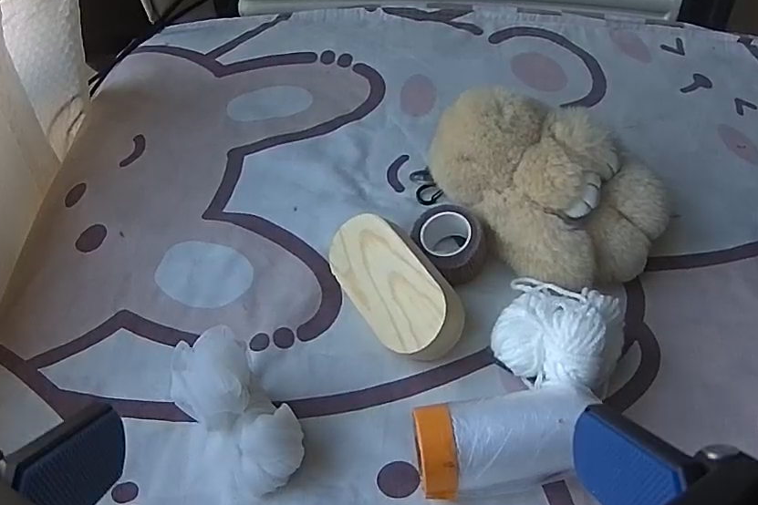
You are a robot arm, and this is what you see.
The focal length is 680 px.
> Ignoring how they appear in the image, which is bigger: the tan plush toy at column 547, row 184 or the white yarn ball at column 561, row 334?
tan plush toy
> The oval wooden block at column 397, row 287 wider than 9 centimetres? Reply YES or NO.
NO.
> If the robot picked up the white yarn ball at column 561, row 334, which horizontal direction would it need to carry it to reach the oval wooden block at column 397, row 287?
left
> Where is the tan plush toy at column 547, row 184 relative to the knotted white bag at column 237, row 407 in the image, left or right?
right
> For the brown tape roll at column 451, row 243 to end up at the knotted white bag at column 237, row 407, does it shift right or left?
left
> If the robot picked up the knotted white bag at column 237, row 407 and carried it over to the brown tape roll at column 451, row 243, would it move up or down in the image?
up
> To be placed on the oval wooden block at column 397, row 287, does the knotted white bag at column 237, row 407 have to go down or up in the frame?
up
